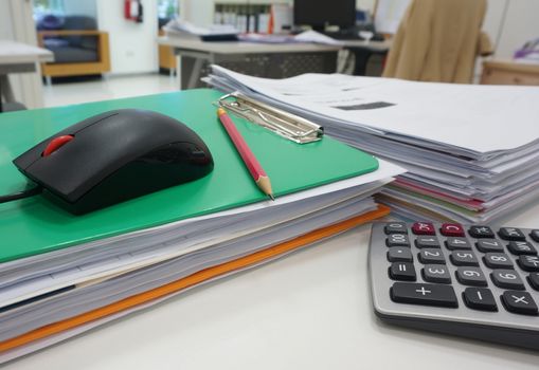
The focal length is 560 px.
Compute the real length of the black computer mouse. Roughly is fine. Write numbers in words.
Four inches.

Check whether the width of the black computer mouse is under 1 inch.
Nope.

